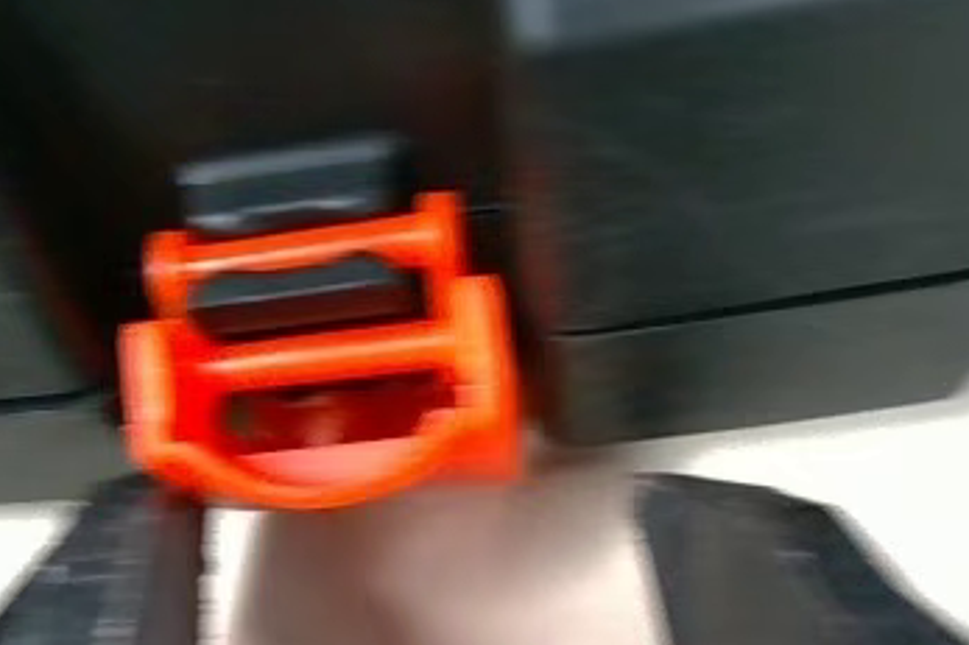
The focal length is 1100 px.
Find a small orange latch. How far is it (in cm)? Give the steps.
Position in the image: (319, 353)
Endpoints: (295, 229), (337, 505)
Size in the image = sqrt((337 - 295)^2 + (505 - 229)^2) = 279 px
Actual size: about 2.3 cm
Distance from the camera = focal length * actual size / size in the image = 1100 * 2.3 / 279 = 9.1 cm
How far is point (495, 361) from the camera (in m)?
0.09
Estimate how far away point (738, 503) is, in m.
0.09
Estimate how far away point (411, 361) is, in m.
0.09
